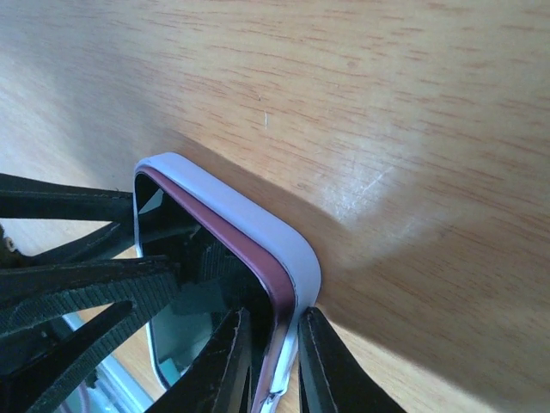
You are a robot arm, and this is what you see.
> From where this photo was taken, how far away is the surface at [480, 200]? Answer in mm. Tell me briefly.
Its depth is about 61 millimeters.
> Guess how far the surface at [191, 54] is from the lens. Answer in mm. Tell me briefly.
About 94 millimeters from the camera.
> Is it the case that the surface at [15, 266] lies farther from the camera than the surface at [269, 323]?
Yes.
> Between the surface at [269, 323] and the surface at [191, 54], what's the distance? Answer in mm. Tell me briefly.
Around 77 millimeters, point to point.
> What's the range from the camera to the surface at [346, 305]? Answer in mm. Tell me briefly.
92 millimeters or so.
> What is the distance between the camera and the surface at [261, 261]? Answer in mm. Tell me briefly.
The surface at [261, 261] sits about 84 millimeters away.
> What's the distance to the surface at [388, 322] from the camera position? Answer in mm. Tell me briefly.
I'd say 85 millimeters.
